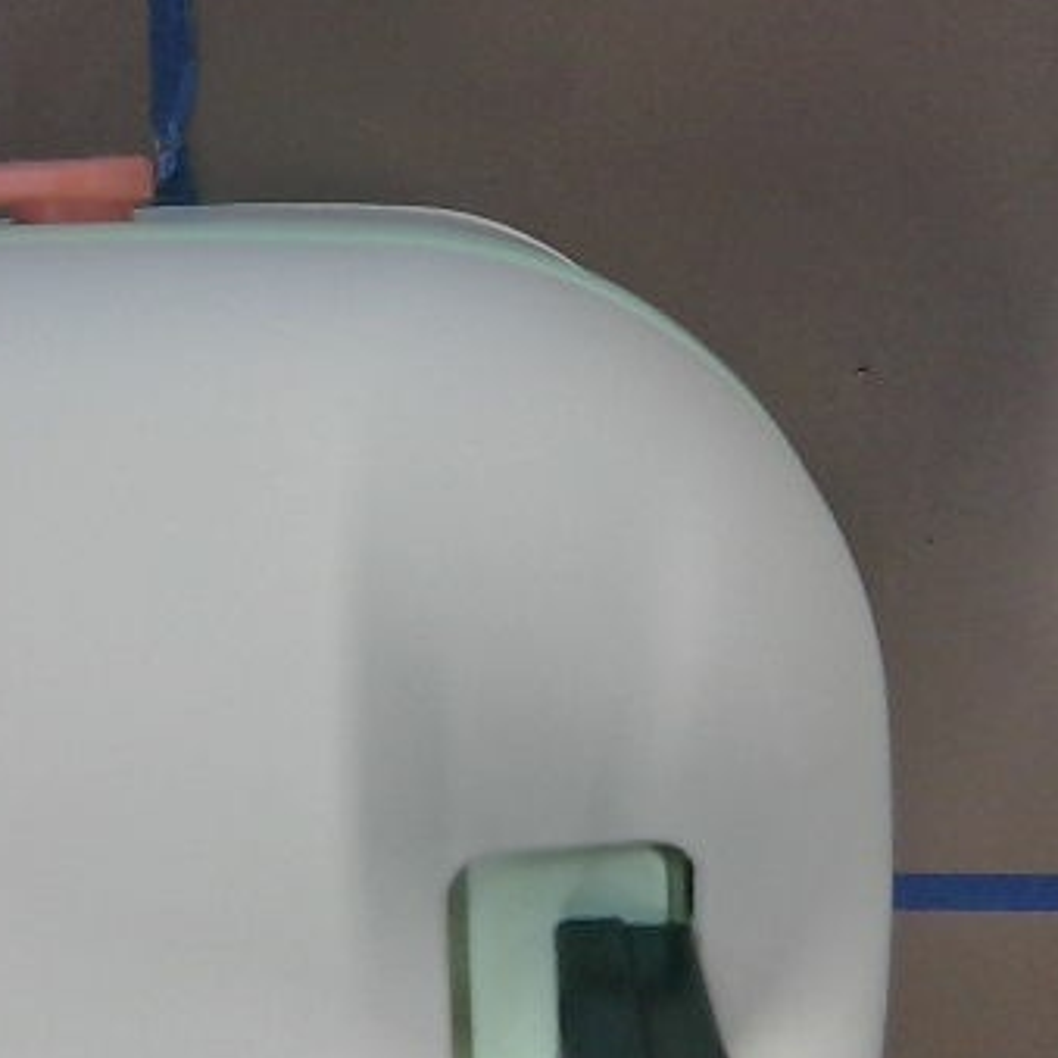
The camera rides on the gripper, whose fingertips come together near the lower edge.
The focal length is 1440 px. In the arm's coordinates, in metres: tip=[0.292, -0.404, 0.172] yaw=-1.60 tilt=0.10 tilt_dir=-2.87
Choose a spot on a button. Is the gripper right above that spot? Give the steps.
Button: at (529, 944)
Where the gripper would land: (548, 605)
Gap right in the picture ≈ -0.010 m
Gap up in the picture ≈ 0.003 m
Picture right, in the arm's axes = (cos(yaw), sin(yaw)) = (cos(-1.60), sin(-1.60)) = (-0.029, -1.000)
Picture up, in the arm's axes = (-sin(yaw), cos(yaw)) = (1.000, -0.029)
Move = gap right * picture right + gap up * picture up = -0.010 * (-0.029, -1.000) + 0.003 * (1.000, -0.029) = (0.003, 0.010) m
Goal = tip + move = (0.292, -0.404) + (0.003, 0.010) = (0.295, -0.394) m
Distance to move = sqrt(0.003^2 + 0.010^2) = 0.010 m
Lined up (within 0.02 m)? 0.010 < 0.02, so yes
